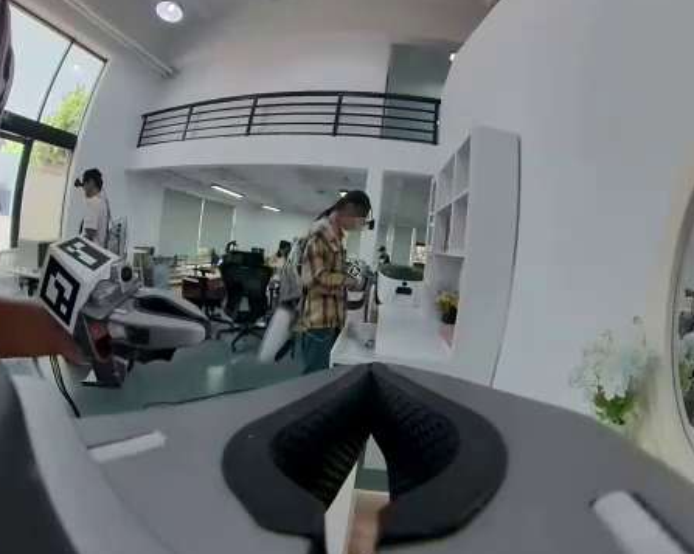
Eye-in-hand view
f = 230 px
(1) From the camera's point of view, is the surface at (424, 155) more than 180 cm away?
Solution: Yes.
